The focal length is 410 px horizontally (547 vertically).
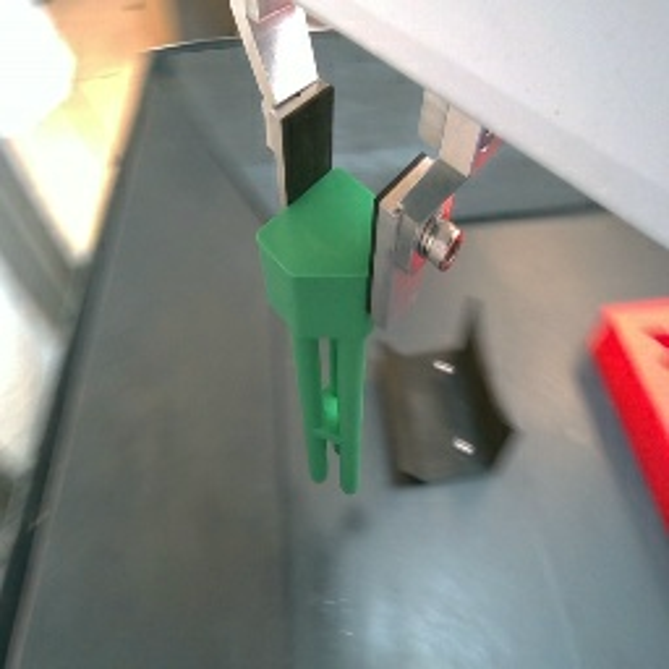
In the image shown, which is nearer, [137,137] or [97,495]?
[97,495]

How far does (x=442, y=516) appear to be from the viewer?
0.406 metres

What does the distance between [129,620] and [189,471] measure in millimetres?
95

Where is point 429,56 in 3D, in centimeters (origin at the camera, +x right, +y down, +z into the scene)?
(1.9, -3.8, 7.4)

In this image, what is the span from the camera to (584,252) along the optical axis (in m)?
0.564

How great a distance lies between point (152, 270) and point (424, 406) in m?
0.307

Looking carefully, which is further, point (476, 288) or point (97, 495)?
point (476, 288)

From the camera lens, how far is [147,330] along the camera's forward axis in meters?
0.376

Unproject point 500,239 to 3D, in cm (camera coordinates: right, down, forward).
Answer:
(24.8, -10.2, 58.0)

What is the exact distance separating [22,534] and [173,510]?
0.323ft

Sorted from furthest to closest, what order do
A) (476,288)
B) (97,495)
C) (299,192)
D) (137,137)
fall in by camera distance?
(476,288), (137,137), (97,495), (299,192)

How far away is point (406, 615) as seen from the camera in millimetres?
367

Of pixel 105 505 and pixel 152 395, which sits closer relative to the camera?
pixel 105 505

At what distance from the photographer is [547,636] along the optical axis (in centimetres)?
35.6

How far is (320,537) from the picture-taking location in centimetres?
40.0

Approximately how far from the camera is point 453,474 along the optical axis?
419mm

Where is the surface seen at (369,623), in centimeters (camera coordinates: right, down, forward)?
(3.8, 19.5, 36.4)

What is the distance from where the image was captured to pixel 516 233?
584mm

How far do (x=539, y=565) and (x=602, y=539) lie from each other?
6.8 cm

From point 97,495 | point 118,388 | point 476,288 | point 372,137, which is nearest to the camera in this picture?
point 97,495

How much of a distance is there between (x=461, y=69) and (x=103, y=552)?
31.4 centimetres

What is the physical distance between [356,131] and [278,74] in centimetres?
48.7

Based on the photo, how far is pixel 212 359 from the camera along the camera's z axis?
417 millimetres
